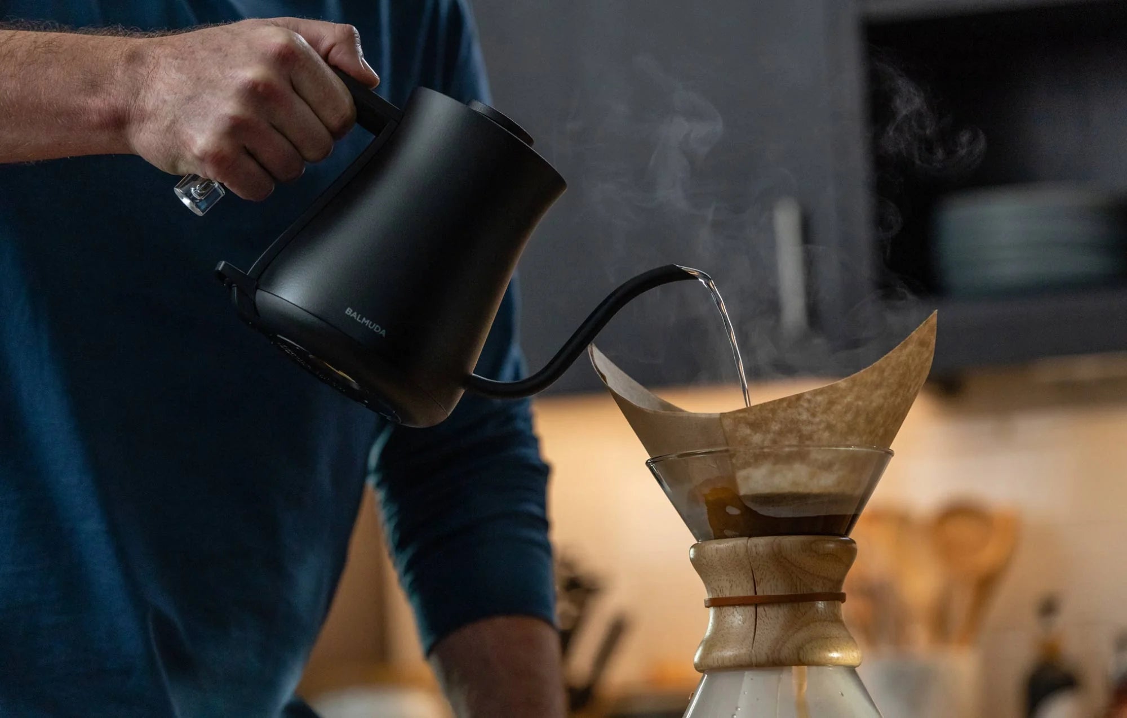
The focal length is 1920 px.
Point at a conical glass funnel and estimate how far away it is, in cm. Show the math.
Position in the image: (770, 489)
Edges: (664, 491), (875, 486)
Apparent size = √((875 - 664)² + (491 - 486)²) = 211 px
True size ≈ 11.2 cm
Distance = focal length · true size / apparent size = 1920 · 11.2 / 211 = 101.9 cm
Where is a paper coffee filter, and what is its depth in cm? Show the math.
Position in the image: (775, 426)
Edges: (653, 469), (907, 412)
Apparent size = √((907 - 653)² + (469 - 412)²) = 260 px
True size ≈ 13.9 cm
Distance = focal length · true size / apparent size = 1920 · 13.9 / 260 = 102.6 cm
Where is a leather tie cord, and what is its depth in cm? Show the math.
Position in the image: (773, 599)
Edges: (704, 602), (844, 596)
Apparent size = √((844 - 704)² + (602 - 596)²) = 140 px
True size ≈ 7.3 cm
Distance = focal length · true size / apparent size = 1920 · 7.3 / 140 = 100.1 cm
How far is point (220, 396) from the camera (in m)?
1.310
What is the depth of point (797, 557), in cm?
100.2
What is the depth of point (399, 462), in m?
1.482
